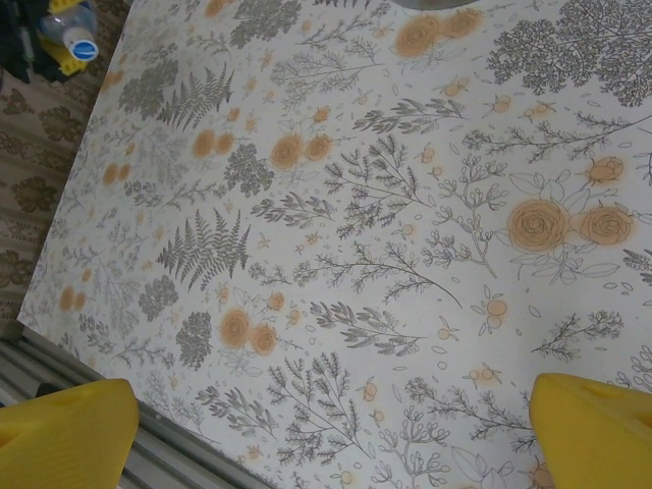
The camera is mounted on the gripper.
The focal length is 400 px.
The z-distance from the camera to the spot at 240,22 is 54.3 centimeters.
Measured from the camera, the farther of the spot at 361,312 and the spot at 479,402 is the spot at 361,312.
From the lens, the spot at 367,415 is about 31.1 centimeters away.
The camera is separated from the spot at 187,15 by 62.7 centimeters.
